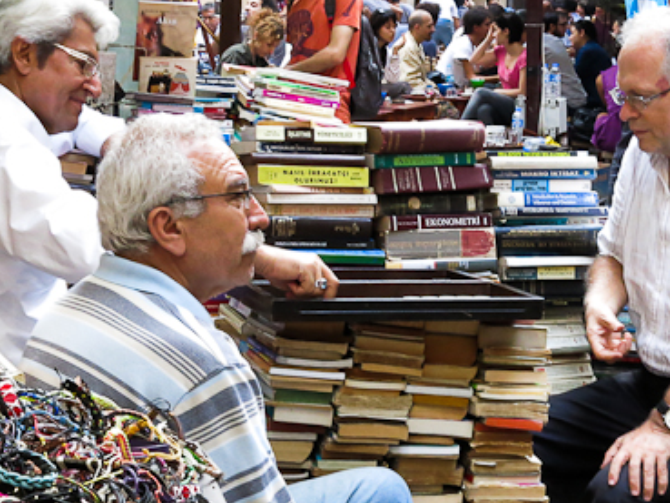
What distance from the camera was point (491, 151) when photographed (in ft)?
12.9

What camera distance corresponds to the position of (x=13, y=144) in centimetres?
322

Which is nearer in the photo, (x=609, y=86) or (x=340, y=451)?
(x=340, y=451)

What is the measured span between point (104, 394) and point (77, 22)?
1.67m

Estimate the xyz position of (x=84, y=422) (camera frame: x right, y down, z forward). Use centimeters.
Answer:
(-33, 22, 160)

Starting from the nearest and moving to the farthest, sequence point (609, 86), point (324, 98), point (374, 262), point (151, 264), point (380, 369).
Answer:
point (151, 264) < point (380, 369) < point (374, 262) < point (324, 98) < point (609, 86)

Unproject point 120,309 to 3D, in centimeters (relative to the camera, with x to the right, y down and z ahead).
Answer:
(-38, 10, 217)

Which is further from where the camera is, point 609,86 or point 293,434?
point 609,86

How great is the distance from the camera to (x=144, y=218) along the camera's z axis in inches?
90.9

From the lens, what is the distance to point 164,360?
2.09 metres

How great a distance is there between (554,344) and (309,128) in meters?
1.01

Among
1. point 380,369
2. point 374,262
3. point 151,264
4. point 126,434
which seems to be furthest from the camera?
point 374,262

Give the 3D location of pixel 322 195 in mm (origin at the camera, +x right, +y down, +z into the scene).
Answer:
(-37, -167, 3540)

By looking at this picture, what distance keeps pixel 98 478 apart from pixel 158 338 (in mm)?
737

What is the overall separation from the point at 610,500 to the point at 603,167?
6.11 m

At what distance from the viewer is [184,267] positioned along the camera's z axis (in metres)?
2.39

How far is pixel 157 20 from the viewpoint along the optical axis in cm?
477

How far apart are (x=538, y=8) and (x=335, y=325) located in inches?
182

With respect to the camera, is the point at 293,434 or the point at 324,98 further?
the point at 324,98

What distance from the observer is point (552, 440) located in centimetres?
344

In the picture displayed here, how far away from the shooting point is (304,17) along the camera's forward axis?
20.9 ft

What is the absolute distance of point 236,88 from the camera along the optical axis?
4.79 m

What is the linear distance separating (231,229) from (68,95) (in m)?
1.30
